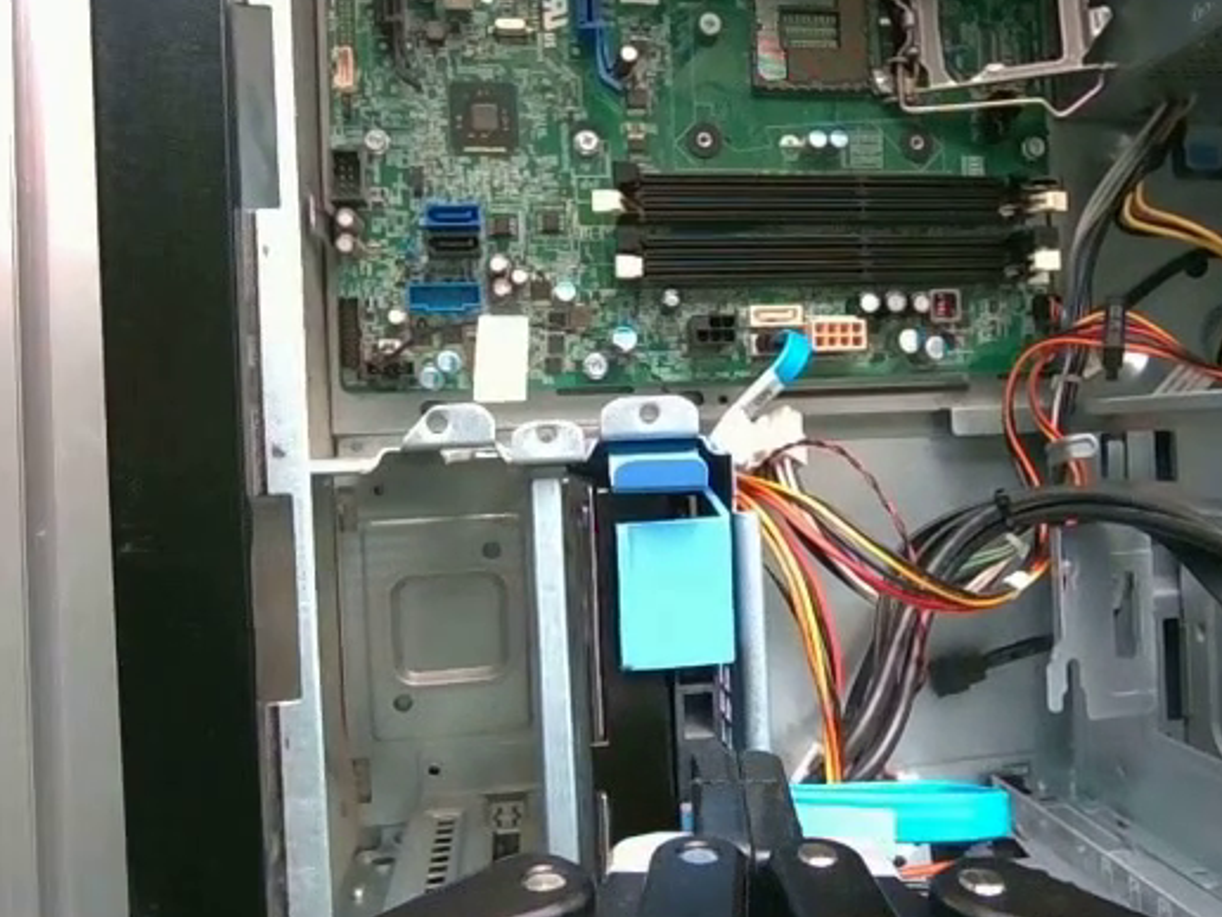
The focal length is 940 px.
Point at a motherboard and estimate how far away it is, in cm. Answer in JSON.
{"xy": [624, 148], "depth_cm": 30.4}
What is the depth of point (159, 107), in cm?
13.5
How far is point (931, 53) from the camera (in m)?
0.315
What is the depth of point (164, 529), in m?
0.134
